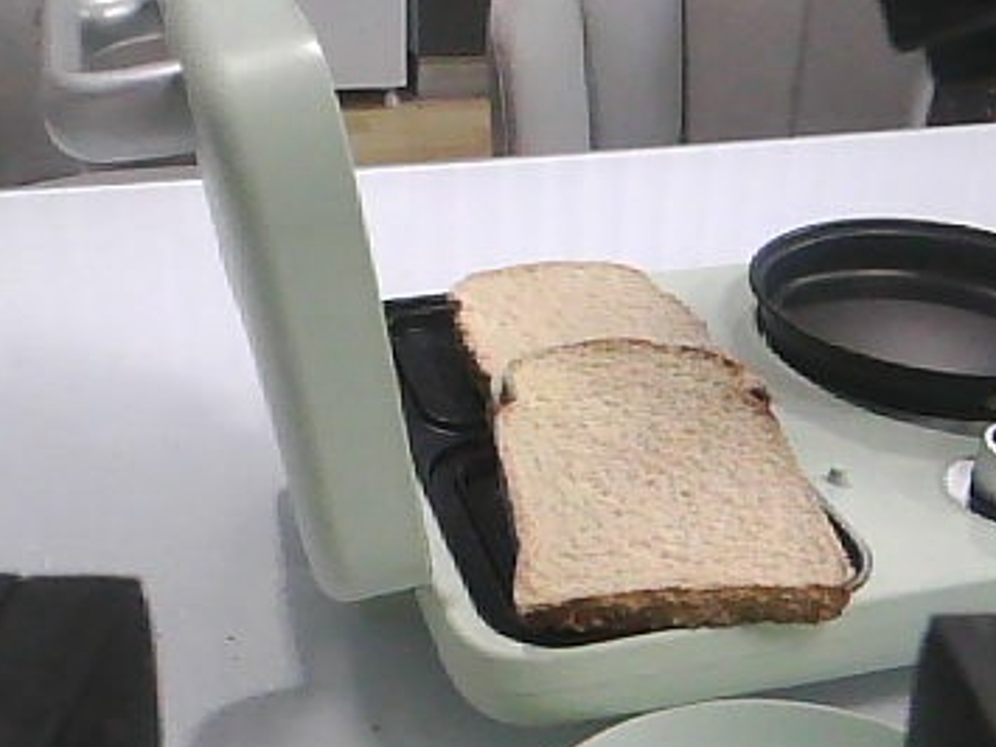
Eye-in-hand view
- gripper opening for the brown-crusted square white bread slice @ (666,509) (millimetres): 101
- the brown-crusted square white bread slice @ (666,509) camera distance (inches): 17.9
